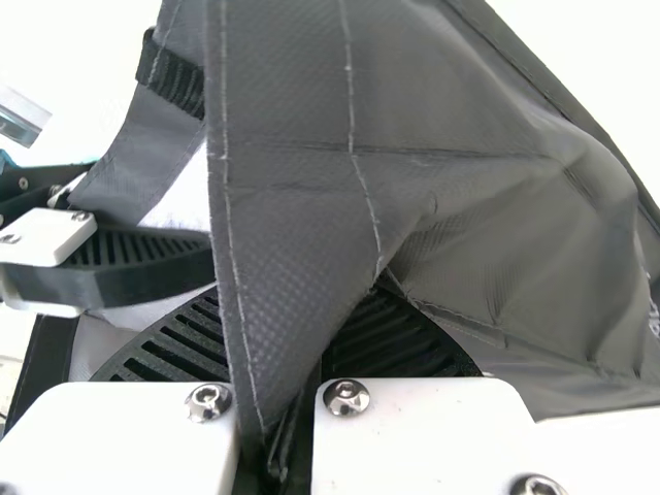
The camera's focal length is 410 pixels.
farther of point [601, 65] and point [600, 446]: Point [601, 65]
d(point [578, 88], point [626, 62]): 6 centimeters
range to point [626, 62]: 45 centimeters
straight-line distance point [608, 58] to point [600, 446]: 41 centimeters
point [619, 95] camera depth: 49 centimeters
